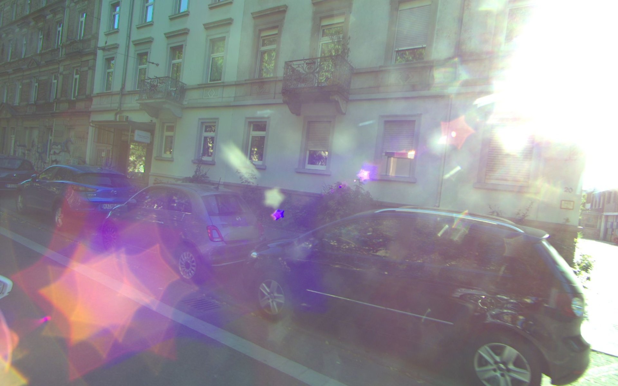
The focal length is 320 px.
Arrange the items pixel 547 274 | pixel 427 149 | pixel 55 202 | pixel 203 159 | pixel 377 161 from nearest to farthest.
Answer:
pixel 547 274 < pixel 55 202 < pixel 427 149 < pixel 377 161 < pixel 203 159

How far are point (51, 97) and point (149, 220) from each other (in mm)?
25029

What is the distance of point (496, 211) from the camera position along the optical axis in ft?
27.1

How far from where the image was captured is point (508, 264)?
2.97m

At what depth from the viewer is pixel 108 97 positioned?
18.5 meters

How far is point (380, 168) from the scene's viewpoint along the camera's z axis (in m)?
10.3

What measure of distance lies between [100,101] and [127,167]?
16.5 feet

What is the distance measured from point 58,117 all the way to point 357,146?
22.0m

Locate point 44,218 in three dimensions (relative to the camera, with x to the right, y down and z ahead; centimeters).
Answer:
(-736, 46, 880)

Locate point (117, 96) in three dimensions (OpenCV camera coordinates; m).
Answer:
(-10.96, -5.73, 18.05)

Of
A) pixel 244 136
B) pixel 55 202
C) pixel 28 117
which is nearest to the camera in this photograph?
pixel 55 202

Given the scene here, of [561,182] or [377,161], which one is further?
[377,161]

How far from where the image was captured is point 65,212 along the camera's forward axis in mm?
7390

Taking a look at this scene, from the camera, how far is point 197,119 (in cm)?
1475

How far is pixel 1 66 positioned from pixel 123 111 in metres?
20.7

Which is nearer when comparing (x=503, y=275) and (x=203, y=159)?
(x=503, y=275)

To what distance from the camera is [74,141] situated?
20306 millimetres

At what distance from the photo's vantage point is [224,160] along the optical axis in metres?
13.8

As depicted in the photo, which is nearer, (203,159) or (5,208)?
(5,208)

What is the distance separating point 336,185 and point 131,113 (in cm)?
1329

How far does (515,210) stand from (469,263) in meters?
6.35

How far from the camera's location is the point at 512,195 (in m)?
8.24

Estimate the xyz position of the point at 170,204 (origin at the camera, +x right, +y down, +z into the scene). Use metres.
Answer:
(-2.44, 0.05, 5.54)
